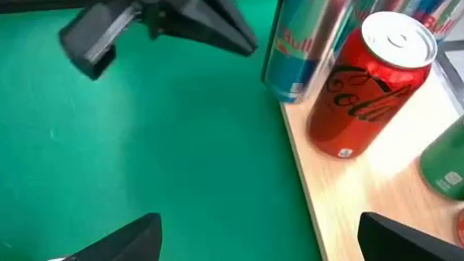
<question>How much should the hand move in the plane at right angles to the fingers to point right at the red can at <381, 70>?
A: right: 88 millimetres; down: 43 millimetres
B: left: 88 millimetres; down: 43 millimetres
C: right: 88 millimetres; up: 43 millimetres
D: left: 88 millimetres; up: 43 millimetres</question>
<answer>C</answer>
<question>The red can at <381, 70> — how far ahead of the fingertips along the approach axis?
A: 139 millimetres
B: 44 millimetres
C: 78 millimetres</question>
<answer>A</answer>
